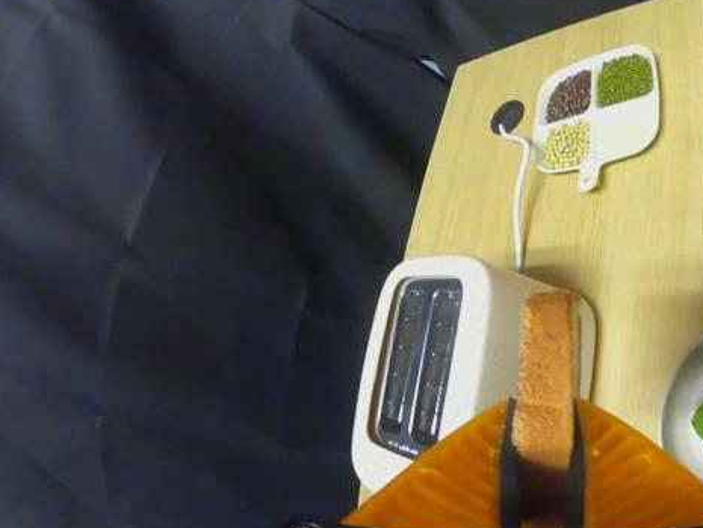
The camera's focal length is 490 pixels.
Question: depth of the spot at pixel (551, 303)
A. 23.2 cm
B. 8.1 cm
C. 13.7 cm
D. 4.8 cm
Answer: C

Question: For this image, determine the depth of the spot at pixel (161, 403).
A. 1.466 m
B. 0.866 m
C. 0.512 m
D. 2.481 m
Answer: B

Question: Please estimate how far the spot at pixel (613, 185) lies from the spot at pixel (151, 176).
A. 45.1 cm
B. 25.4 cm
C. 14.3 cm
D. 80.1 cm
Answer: D

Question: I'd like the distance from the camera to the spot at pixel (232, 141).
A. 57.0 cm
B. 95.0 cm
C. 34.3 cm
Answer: B

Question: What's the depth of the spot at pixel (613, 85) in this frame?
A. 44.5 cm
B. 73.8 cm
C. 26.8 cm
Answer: A

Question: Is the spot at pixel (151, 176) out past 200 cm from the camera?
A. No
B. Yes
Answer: A

